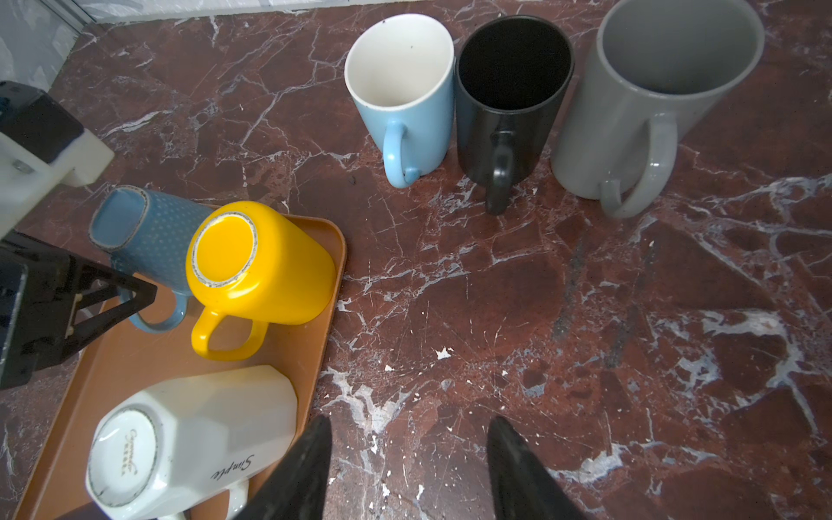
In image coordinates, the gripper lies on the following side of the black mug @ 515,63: left.
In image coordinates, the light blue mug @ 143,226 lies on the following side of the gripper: left.
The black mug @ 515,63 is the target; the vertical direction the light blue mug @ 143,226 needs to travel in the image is up.
